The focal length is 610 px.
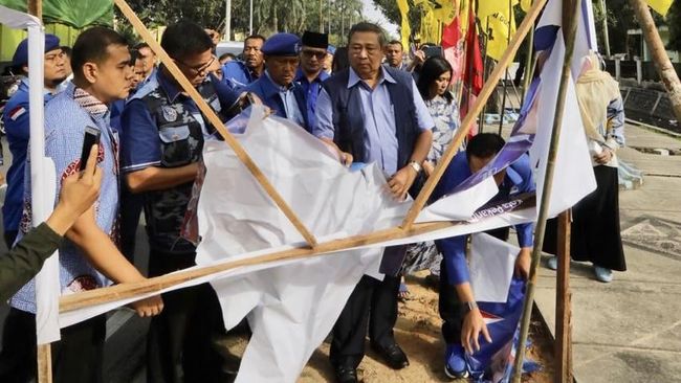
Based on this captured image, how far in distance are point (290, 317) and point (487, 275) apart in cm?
96

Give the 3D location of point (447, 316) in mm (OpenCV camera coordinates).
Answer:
(558, 651, 3174)

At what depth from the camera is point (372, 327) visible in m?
3.24

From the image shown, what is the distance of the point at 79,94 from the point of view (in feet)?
6.49

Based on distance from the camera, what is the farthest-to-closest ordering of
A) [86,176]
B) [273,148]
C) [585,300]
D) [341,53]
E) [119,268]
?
[341,53] → [585,300] → [273,148] → [119,268] → [86,176]

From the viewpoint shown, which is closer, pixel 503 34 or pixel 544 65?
pixel 544 65

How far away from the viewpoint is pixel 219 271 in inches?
73.7

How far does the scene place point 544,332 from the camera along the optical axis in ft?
11.9

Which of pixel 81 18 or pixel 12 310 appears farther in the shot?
pixel 81 18

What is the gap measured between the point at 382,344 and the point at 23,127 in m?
1.99

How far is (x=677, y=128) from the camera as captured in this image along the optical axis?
564 inches

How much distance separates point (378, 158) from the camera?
9.73 ft

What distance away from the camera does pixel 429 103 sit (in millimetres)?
4219

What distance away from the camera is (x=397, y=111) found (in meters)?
3.01

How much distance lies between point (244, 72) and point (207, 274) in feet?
13.7

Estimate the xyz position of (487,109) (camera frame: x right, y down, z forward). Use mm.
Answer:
(3543, -1979, 14688)

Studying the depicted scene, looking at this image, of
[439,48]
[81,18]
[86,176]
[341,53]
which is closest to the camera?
[86,176]

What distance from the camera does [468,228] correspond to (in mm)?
2059

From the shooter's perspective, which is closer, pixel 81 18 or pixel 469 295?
pixel 469 295

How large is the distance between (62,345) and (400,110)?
1817 mm

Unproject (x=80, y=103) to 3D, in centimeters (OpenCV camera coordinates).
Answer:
(-83, -28, 195)

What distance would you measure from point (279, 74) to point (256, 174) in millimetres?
1551

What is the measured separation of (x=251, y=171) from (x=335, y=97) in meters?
1.18
